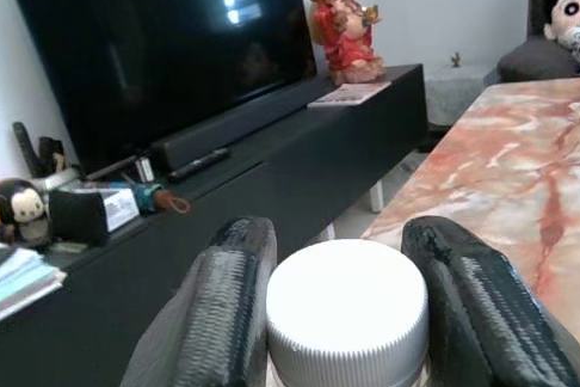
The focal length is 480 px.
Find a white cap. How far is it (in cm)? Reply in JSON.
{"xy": [346, 300], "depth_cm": 7.9}
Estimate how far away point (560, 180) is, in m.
0.44
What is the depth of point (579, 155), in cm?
48.0
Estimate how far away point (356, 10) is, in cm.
178.7
